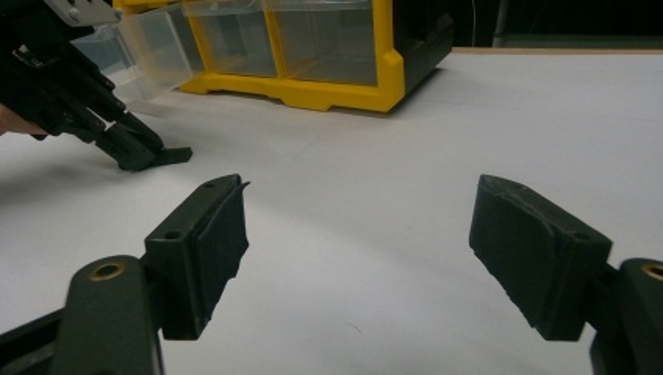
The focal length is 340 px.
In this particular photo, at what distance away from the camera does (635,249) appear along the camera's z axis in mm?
156

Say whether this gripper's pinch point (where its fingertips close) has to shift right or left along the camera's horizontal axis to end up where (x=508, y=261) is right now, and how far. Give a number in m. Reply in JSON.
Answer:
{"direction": "right", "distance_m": 0.037}

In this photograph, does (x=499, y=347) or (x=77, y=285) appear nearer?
(x=77, y=285)

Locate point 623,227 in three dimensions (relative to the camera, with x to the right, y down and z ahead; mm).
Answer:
(146, 19, 168)

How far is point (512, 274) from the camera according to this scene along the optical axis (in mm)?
86

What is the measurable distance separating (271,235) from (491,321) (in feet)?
0.398

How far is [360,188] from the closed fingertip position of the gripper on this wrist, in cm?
11.4

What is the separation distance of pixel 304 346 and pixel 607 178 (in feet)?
0.645

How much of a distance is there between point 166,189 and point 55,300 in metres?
0.099

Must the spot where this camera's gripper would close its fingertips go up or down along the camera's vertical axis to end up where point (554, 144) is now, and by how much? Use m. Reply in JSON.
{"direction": "up", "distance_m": 0.039}

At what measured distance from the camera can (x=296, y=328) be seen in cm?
14.8

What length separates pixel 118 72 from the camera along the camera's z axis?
14.25 inches

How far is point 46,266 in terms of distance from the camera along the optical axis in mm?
207

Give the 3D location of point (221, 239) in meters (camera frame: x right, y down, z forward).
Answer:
(-0.027, 0.013, 0.084)

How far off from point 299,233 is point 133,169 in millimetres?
175

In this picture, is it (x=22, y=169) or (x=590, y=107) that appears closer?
(x=590, y=107)

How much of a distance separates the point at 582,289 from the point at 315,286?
11.6 cm

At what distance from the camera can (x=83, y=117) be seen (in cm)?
25.6

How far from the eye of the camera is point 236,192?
9.5 centimetres

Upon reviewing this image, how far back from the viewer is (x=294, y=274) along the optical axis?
17.4 cm

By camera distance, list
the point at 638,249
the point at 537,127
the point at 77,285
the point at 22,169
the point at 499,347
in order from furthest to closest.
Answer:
the point at 22,169, the point at 537,127, the point at 638,249, the point at 499,347, the point at 77,285

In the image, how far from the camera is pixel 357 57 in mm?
294

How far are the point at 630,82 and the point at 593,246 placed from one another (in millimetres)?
320

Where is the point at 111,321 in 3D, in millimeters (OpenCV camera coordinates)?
(-35, 21, 54)

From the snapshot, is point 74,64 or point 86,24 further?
point 74,64

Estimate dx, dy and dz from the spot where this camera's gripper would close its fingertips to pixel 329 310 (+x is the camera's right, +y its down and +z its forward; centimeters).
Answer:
(-0.9, 4.7, 4.1)

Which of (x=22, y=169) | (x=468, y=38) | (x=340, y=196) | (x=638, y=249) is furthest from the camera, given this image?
(x=468, y=38)
